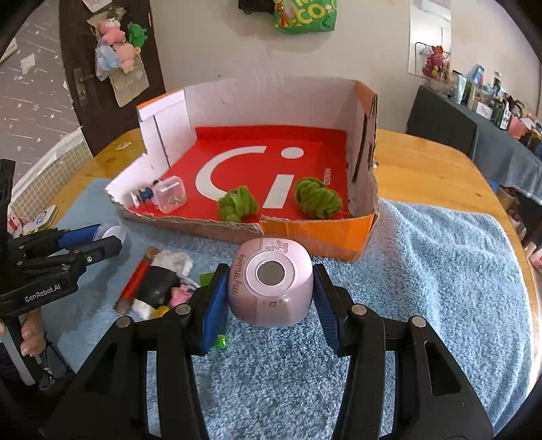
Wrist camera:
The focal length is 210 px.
Need depth of the spot at (369, 235) from the camera. Answer in a sentence.
=> The camera's distance to the spot at (369, 235) comes out to 13.1 centimetres.
How far off is the spot at (152, 356) from whoever took this picture? Answer in a sentence.
=> The camera's distance to the spot at (152, 356) comes out to 11.1 centimetres.
Could you check which is nearer to the camera, the spot at (286, 152) or the spot at (174, 263)? Use a full sentence.
=> The nearer to the camera, of the spot at (286, 152) and the spot at (174, 263), is the spot at (174, 263).
Kindly provide the distance between the spot at (286, 152) and the spot at (174, 263). Use a full sentence.
=> The spot at (174, 263) lies at a distance from the spot at (286, 152) of about 21.0 centimetres.
The spot at (191, 195) and the spot at (199, 74): which one is nearer to the camera? Use a full sentence.
=> In this photo, of the spot at (191, 195) and the spot at (199, 74), the one closer to the camera is the spot at (191, 195).
Find out if the spot at (184, 359) is farther than 2 centimetres from the camera
Write 1 for yes and 0 for no.
=> 1
Not the pixel distance, the real one: how far is the spot at (199, 74) from the spot at (152, 356)? Use a full sentence.
=> The actual distance between the spot at (199, 74) and the spot at (152, 356) is close to 158.3 centimetres.
